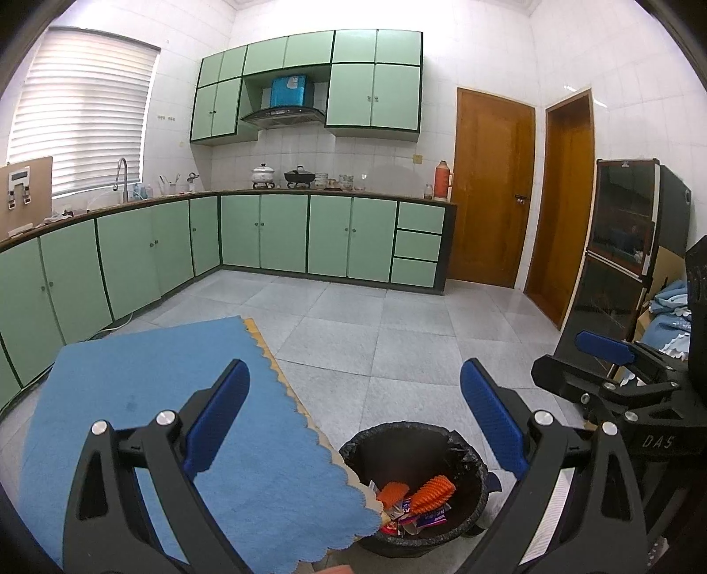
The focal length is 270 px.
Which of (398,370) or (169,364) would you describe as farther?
(398,370)

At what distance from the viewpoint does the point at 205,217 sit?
6.872 feet

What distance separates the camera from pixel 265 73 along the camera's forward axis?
1.85 m

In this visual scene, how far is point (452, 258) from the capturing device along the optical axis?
103.29 inches

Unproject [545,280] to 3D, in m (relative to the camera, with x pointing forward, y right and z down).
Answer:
(2.282, 1.937, -0.097)

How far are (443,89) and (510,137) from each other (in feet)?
2.69

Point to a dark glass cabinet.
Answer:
[619, 247]

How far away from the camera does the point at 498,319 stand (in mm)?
1841

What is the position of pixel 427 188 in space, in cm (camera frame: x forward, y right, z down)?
(206.7, 58.7, -83.0)

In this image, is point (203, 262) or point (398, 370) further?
point (203, 262)

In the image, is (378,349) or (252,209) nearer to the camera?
(378,349)

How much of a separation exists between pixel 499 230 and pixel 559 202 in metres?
0.74

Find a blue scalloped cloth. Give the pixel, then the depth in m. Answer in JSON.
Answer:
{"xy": [146, 411], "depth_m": 0.290}

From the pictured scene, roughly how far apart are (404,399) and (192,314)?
1.43m

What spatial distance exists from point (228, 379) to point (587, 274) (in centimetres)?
154.9

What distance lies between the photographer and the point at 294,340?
143.5 cm

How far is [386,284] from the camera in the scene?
2254mm

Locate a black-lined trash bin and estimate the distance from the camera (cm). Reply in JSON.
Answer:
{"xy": [469, 459], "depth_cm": 47.8}

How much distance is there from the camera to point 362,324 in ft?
5.47

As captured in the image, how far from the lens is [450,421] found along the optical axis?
3.083 ft
